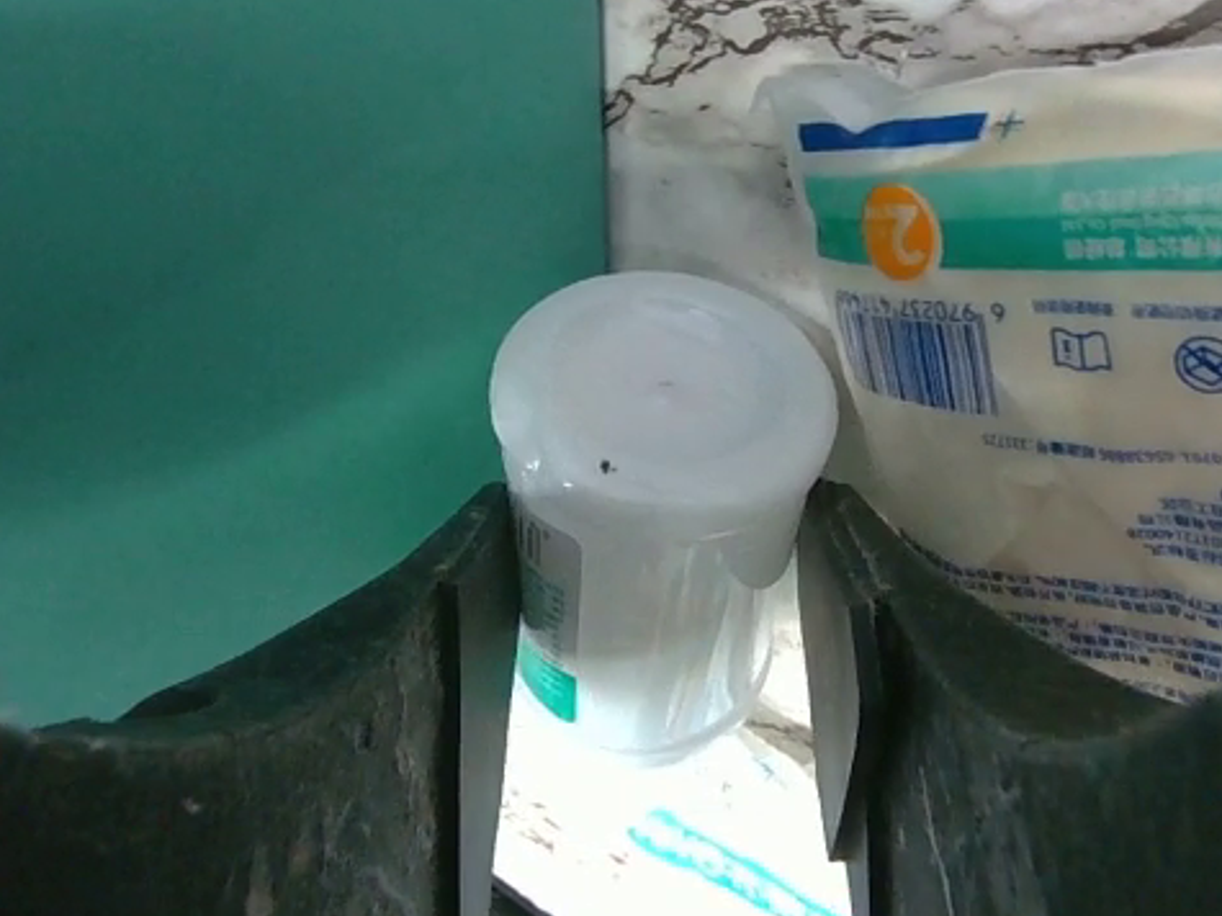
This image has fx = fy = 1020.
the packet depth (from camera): 8 cm.
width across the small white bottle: 4 cm.
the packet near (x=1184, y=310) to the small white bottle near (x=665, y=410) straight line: 6 cm.
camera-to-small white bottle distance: 13 cm.
